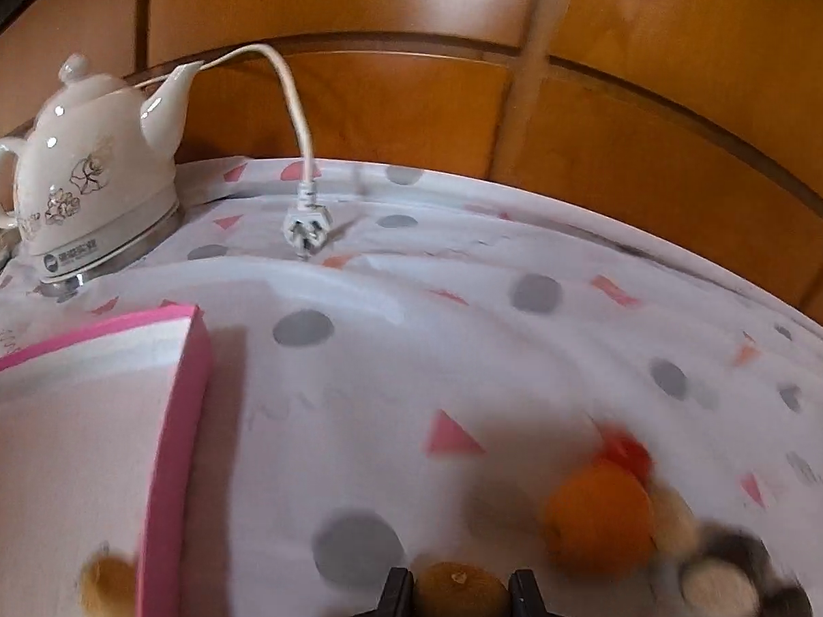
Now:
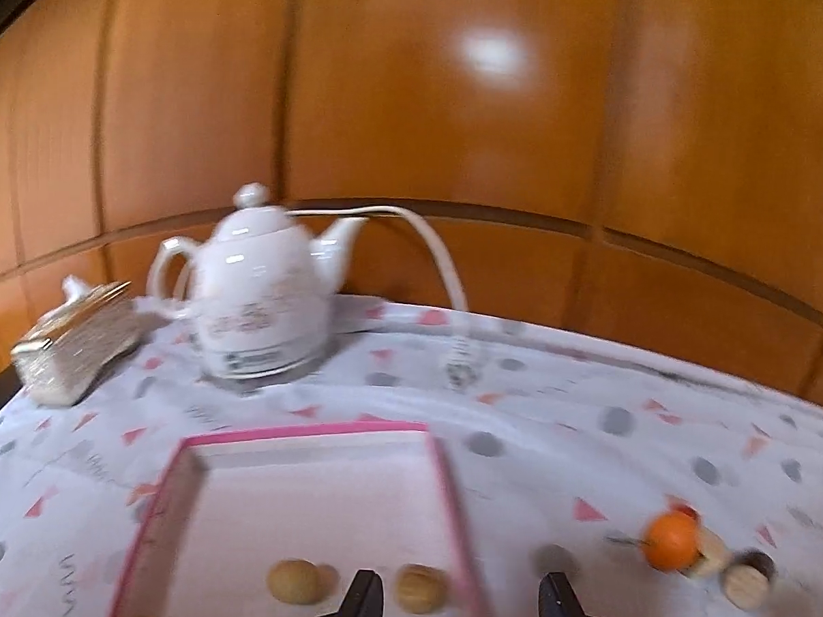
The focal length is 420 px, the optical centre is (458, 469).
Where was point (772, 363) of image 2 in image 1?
[768, 258]
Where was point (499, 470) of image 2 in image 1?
[312, 368]
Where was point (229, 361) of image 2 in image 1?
[48, 263]
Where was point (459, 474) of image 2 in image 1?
[245, 381]
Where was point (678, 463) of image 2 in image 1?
[628, 361]
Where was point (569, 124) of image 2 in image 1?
out of view
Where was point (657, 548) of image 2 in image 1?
[565, 526]
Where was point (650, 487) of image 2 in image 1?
[574, 395]
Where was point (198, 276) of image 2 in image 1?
[17, 173]
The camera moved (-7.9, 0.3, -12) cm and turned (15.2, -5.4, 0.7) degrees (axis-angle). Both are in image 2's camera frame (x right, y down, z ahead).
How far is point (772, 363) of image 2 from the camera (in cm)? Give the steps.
Same point in image 1: (768, 258)
Lens distortion: too large to triangulate
Depth ~ 45.3 cm
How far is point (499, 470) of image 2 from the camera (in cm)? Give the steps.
Same point in image 1: (312, 368)
Lens distortion: too large to triangulate
Depth ~ 30.9 cm
